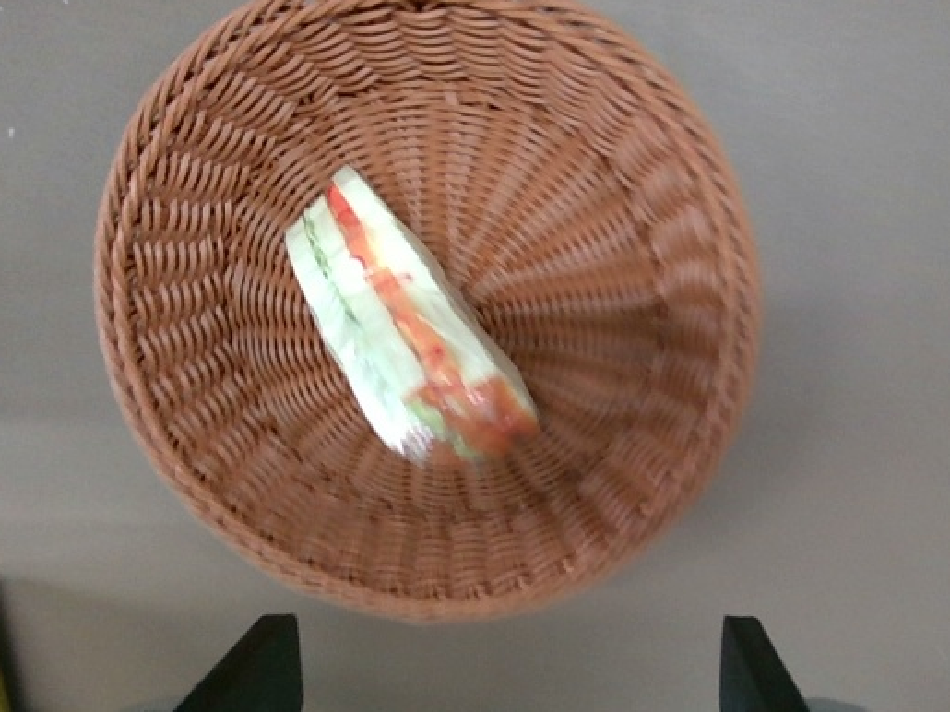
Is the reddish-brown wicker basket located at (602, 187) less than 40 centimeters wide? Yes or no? yes
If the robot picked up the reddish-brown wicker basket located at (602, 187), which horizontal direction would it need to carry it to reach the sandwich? left
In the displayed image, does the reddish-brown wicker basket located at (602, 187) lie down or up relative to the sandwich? up
